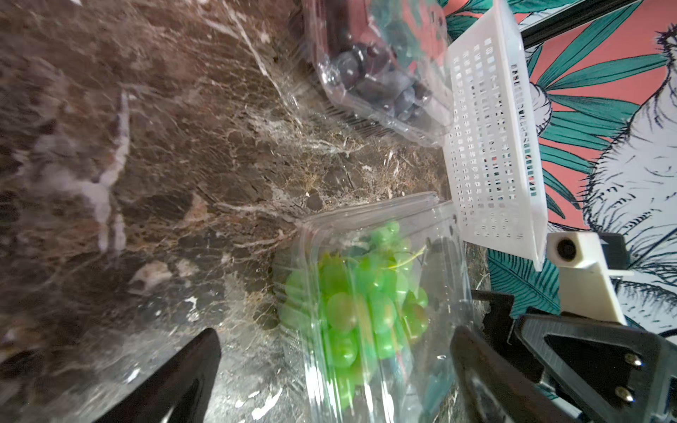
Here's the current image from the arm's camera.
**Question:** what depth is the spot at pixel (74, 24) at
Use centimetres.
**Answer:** 10.3 centimetres

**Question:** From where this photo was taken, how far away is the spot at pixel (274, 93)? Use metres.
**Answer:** 0.172 metres

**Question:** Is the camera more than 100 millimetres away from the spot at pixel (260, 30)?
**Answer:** yes

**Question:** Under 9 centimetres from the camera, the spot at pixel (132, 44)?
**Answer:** no

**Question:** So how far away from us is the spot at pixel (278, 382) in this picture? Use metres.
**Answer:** 0.154 metres

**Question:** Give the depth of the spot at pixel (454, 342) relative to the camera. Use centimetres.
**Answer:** 9.4 centimetres

